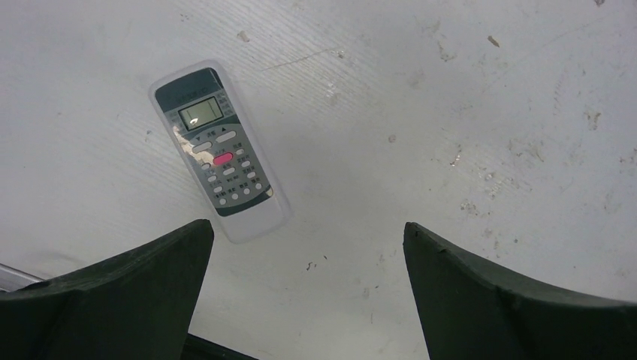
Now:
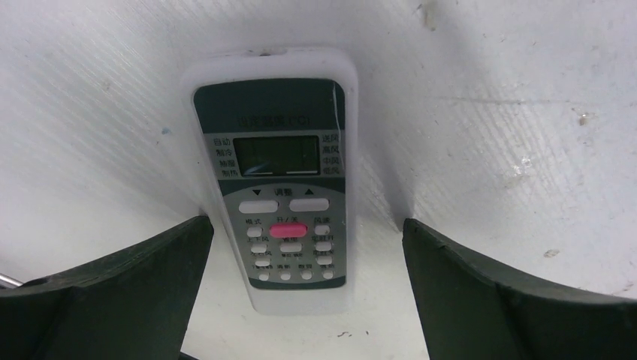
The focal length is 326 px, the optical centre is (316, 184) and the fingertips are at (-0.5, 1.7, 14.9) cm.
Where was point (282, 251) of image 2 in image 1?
[225, 176]
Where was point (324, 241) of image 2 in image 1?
[245, 160]
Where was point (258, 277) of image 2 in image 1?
[220, 202]
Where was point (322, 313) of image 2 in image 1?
[273, 227]
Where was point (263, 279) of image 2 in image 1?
[223, 203]
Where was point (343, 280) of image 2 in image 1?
[270, 188]
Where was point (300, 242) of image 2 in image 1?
[232, 166]
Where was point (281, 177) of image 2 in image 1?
[206, 125]
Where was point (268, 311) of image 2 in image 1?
[238, 237]
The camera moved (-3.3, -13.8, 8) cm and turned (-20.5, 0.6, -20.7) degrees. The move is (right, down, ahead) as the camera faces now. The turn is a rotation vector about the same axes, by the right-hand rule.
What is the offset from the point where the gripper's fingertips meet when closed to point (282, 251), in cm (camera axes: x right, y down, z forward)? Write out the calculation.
Same point in image 1: (225, 176)
Lens distortion: small
Corrected for the turn = (225, 176) rotated by (20.5, -0.6, 20.7) degrees = (244, 18)
Disparity in y = 18 - 251 = -233 px
Pixels from centre = 18 - 184 = -166 px
Depth = (focal length × move down - pixels from centre × move ahead) / disparity = (326 × (-13.8) - (-166) × 8) / (-233) = (-4498.8 - (-1328)) / (-233) = -3170.8 / (-233) = 13.6 cm
Right of the camera = (x - centre x) × depth / focal length = (282 - 316) × 13.6 / 326 = -1.4 cm
Down from the camera = (y - centre y) × depth / focal length = (251 - 184) × 13.6 / 326 = 2.8 cm
From the fingertips = (right, down, depth) - fingertips = (-1.4, 2.8, 13.6) - (-0.5, 1.7, 14.9) = (-0.9, 1.1, -1.3) cm
Would the fingertips close on that exact spot? yes
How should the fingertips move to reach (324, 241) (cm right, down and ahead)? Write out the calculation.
Same point in image 1: (245, 160)
Lens distortion: small
Corrected for the turn = (245, 160) rotated by (20.5, -0.6, 20.7) degrees = (271, 8)
Disparity in y = 8 - 241 = -233 px
Pixels from centre = 8 - 184 = -176 px
Depth = (focal length × move down - pixels from centre × move ahead) / disparity = (326 × (-13.8) - (-176) × 8) / (-233) = (-4498.8 - (-1408)) / (-233) = -3090.8 / (-233) = 13.3 cm
Right of the camera = (x - centre x) × depth / focal length = (324 - 316) × 13.3 / 326 = 0.3 cm
Down from the camera = (y - centre y) × depth / focal length = (241 - 184) × 13.3 / 326 = 2.3 cm
From the fingertips = (right, down, depth) - fingertips = (0.3, 2.3, 13.3) - (-0.5, 1.7, 14.9) = (0.8, 0.6, -1.6) cm
Would the fingertips close on that exact spot? yes
